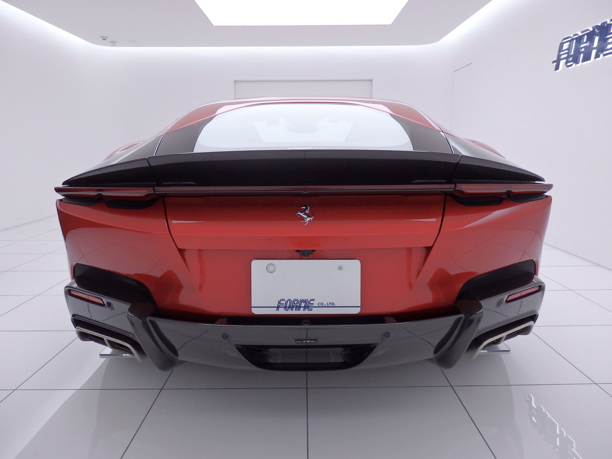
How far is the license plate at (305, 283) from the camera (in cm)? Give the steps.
Edges: (251, 286), (360, 286)
Real span ≈ 33.0 cm
Span in the image = 360 - 251 = 109 px
Focal length ≈ 440 px
Distance = focal length * real span / span in the image = 440 * 33.0 / 109 = 133.2 cm
